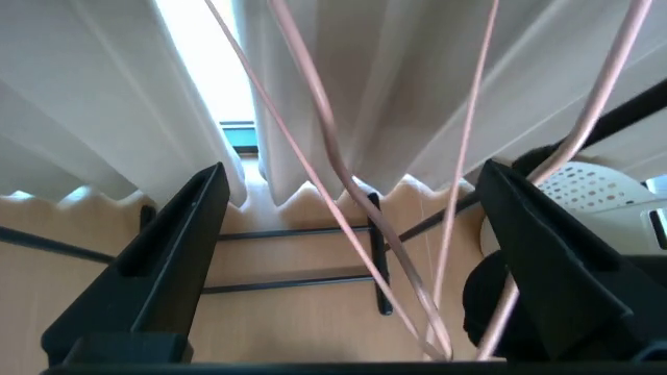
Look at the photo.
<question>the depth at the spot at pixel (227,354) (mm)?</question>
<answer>Depth: 985 mm.</answer>
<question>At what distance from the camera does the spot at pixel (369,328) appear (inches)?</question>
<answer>41.6 in, roughly.</answer>
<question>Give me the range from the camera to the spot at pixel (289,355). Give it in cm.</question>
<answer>Roughly 100.3 cm from the viewpoint.</answer>
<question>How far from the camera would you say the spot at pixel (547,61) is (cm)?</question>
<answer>The camera is 59.2 cm from the spot at pixel (547,61).</answer>
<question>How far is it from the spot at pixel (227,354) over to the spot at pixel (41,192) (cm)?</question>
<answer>Roughly 74.7 cm.</answer>
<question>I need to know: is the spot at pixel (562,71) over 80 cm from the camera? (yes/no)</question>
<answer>No.</answer>
